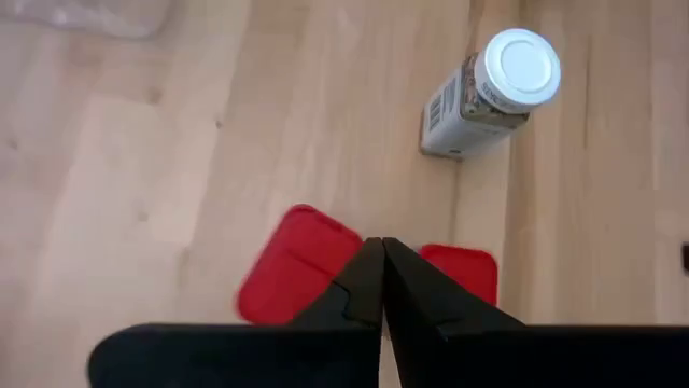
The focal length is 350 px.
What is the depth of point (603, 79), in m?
0.325
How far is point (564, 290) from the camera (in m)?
0.282
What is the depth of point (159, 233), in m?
0.244
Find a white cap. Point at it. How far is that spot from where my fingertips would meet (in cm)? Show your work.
Where the fingertips would meet: at (379, 258), depth ~ 11.0 cm
White cap: at (518, 63), depth ~ 18.5 cm
Ahead = object depth - fingertip depth = 18.5 - 11.0 = 7.5 cm
Right of the fingertips ~ 8.1 cm
Down from the fingertips ~ -9.1 cm
Straight-line distance = sqrt(ahead**2 + right**2 + down**2) = sqrt(7.5**2 + 8.1**2 + (-9.1)**2) = 14.3 cm
